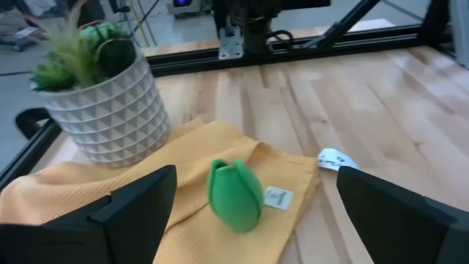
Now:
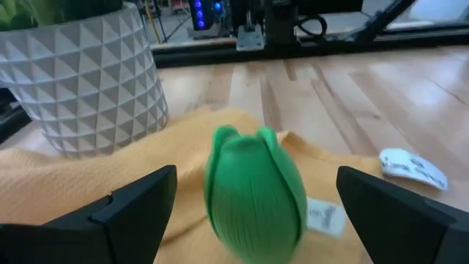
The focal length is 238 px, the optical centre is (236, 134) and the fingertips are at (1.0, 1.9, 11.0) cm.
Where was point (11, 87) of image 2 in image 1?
[63, 123]
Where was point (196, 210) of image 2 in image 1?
[201, 200]
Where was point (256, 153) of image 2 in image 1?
[233, 175]
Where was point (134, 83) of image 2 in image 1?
[147, 111]
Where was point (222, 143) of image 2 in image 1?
[216, 169]
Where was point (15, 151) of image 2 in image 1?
[67, 166]
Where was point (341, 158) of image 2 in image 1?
[293, 158]
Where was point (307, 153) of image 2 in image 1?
[271, 155]
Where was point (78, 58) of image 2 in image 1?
[111, 103]
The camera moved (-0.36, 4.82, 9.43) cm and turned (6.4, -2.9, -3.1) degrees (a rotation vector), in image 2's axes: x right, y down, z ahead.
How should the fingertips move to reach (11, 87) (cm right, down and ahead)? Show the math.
In image 1: (63, 123)
Lens distortion: small
Without the rotation = (63, 123) rotated by (-6.4, 2.9, 3.1) degrees = (81, 141)
Shift in x = 81 − 11 = 70 px
Pixels from centre = 81 − 236 = -155 px
Depth = (focal length × move right − pixels from centre × move ahead) ÷ shift = (238 × (-0.36) − (-155) × 9.43) ÷ 70 = (-85.68 − (-1461.65)) ÷ 70 = 1375.97 ÷ 70 = 19.7 cm
Right of the camera ≈ -18.9 cm
Down from the camera ≈ -3.9 cm
Offset = (right, down, depth) − fingertips = (-18.9, -3.9, 19.7) − (1.0, 1.9, 11.0) = (-19.9, -5.8, 8.7) cm
Between the fingers? no
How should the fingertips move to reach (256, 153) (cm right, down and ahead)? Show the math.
In image 1: (233, 175)
Lens distortion: small
Without the rotation = (233, 175) rotated by (-6.4, 2.9, 3.1) degrees = (242, 203)
Shift in y = 203 − 153 = 50 px
Pixels from centre = 203 − 134 = 69 px
Depth = (focal length × move down − pixels from centre × move ahead) ÷ shift = (238 × 4.82 − 69 × 9.43) ÷ 50 = (1147.16 − 650.67) ÷ 50 = 496.49 ÷ 50 = 9.9 cm
Right of the camera = (x − centre x) × depth ÷ focal length = (256 − 236) × 9.9 ÷ 238 = 0.8 cm
Down from the camera = (y − centre y) × depth ÷ focal length = (153 − 134) × 9.9 ÷ 238 = 0.8 cm
Offset = (right, down, depth) − fingertips = (0.8, 0.8, 9.9) − (1.0, 1.9, 11.0) = (-0.2, -1.1, -1.1) cm
Between the fingers? maybe
